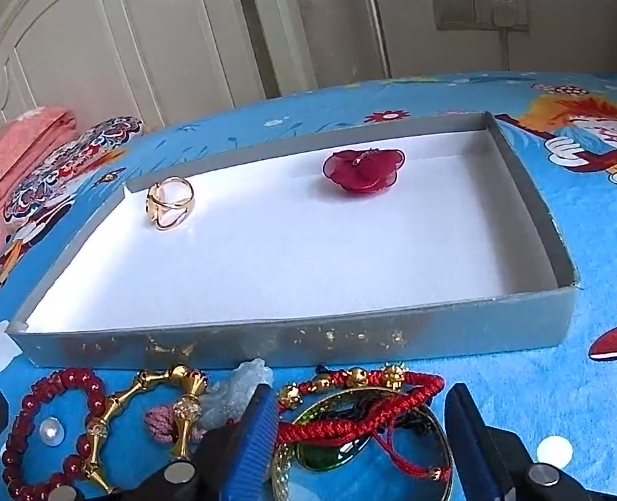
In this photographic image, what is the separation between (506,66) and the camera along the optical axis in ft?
2.138

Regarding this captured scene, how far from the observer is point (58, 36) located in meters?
0.945

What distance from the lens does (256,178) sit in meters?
0.293

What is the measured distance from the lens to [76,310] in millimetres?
242

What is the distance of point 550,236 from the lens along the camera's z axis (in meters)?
0.143

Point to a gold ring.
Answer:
(170, 203)

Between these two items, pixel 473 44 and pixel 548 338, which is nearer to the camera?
pixel 548 338

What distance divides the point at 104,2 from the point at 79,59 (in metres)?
0.215

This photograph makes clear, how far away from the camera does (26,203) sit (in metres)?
0.675

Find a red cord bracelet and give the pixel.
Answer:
(365, 398)

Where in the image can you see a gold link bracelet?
[145,425]

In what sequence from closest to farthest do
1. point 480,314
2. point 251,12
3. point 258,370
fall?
1. point 480,314
2. point 258,370
3. point 251,12

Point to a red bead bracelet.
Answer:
(48, 435)

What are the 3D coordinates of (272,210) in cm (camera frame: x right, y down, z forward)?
(-2.3, -2.6, 26.3)

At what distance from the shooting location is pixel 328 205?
0.248 meters

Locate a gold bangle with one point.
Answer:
[365,495]

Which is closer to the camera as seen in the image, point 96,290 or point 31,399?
point 31,399

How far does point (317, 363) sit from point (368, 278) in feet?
0.166

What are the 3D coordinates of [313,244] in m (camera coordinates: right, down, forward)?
(0.003, -0.003, 0.221)

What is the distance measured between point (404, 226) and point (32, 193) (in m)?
0.772

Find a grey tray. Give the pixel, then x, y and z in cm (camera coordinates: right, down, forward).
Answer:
[292,338], at (-0.6, 3.2, 14.7)

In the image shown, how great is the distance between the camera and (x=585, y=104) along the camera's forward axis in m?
0.308

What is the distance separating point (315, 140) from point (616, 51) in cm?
66.4
